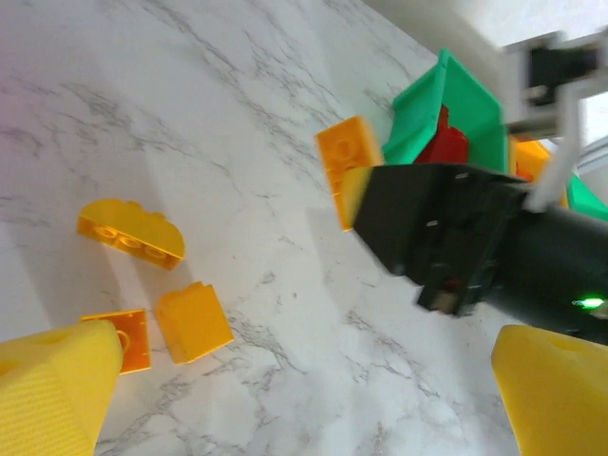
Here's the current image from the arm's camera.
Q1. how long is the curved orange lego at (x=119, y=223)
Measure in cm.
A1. It's 6.1 cm long.

